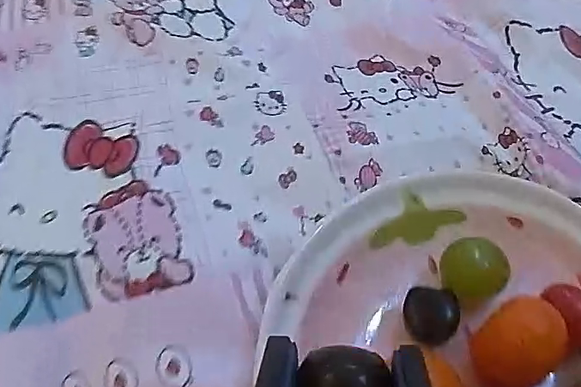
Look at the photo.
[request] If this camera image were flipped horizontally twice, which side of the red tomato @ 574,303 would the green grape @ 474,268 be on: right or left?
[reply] left
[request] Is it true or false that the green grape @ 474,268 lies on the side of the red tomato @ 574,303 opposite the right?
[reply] true
